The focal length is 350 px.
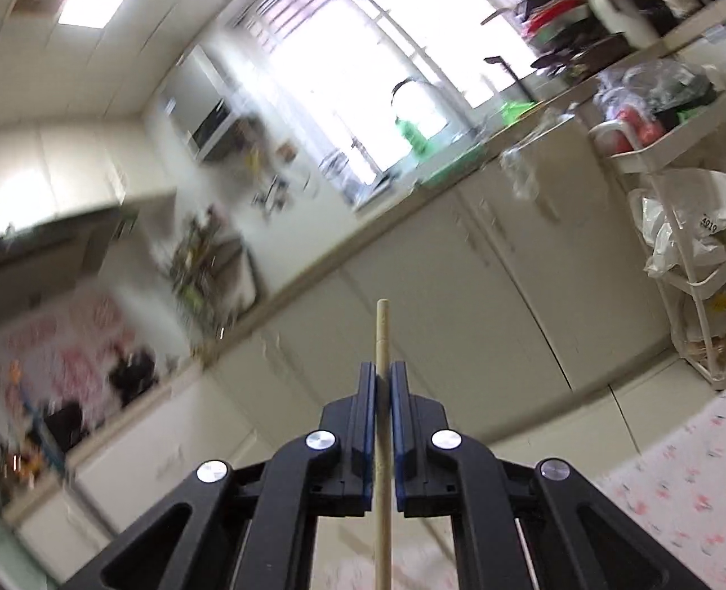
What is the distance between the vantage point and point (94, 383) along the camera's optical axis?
124.6 cm

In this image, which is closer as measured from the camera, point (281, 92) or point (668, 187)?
point (668, 187)

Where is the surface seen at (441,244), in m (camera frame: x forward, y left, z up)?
(0.843, -0.195, 0.125)

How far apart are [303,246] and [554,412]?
124.8 cm

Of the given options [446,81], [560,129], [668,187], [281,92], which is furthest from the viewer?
[281,92]

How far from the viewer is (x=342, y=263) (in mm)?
949

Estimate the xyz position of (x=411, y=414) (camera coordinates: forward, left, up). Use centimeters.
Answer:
(9.4, -1.4, -3.4)

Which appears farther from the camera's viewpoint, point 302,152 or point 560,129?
point 302,152

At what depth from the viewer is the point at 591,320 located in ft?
2.517

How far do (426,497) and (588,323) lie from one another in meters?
0.915

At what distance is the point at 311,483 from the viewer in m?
0.070

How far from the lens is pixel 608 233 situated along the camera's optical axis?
672mm

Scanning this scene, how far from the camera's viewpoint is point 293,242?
1.602 m

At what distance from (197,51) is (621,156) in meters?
1.793

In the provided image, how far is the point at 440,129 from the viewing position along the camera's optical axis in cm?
133.1

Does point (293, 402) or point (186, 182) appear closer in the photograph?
point (293, 402)

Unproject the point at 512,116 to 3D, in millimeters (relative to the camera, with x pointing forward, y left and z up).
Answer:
(785, -401, 485)

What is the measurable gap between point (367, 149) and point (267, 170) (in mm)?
481

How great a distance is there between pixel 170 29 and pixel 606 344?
2367mm

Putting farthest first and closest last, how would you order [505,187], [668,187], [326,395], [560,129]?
1. [326,395]
2. [505,187]
3. [560,129]
4. [668,187]

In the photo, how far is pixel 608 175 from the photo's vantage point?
0.569 metres

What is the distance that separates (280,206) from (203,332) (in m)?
0.823

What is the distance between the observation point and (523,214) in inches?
29.22
